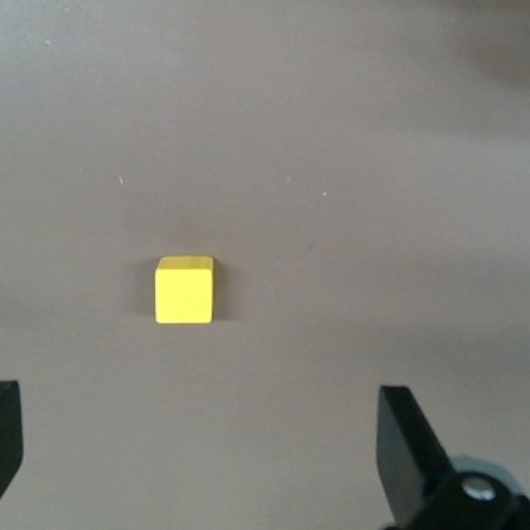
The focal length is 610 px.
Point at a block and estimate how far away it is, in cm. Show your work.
Pixel: (184, 290)
Edge pixels: (154, 290), (215, 290)
Span in the image = 215 - 154 = 61 px
Physical span: about 5.3 cm
Depth = focal length * physical span / span in the image = 610 * 5.3 / 61 = 53.0 cm
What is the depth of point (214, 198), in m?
0.570
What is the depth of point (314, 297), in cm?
58.1
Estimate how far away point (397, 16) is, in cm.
54.6
